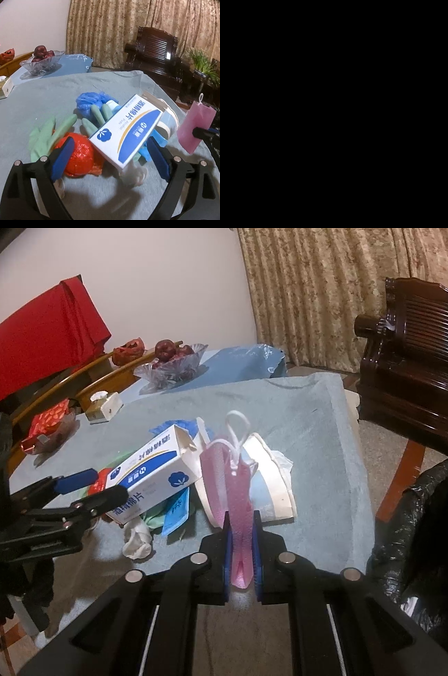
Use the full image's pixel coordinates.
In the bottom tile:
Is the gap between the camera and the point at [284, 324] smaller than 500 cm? yes
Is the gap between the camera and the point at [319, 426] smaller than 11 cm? no
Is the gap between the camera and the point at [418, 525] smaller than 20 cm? yes
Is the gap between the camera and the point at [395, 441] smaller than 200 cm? yes
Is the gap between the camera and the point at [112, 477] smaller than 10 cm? no
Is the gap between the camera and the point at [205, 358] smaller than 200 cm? yes
